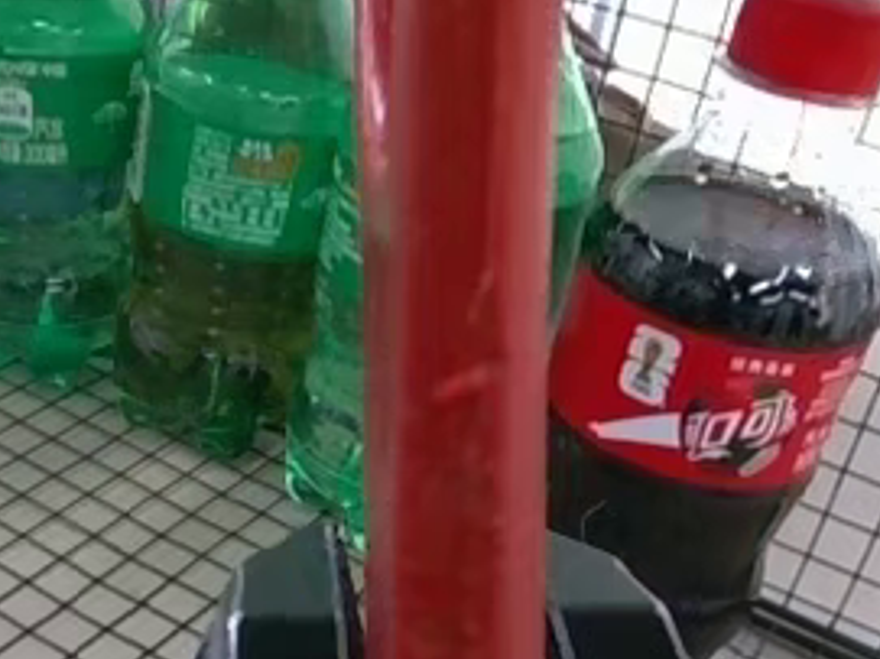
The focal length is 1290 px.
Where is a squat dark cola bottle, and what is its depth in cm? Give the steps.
Position in the image: (729, 284)
Endpoints: (586, 236), (861, 359)
Apparent size = √((861 - 586)² + (359 - 236)²) = 301 px
Real size ≈ 5.9 cm
Distance = focal length × real size / apparent size = 1290 × 5.9 / 301 = 25.3 cm
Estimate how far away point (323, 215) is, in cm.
32.3
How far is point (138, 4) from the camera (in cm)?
34.9
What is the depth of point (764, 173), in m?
0.243
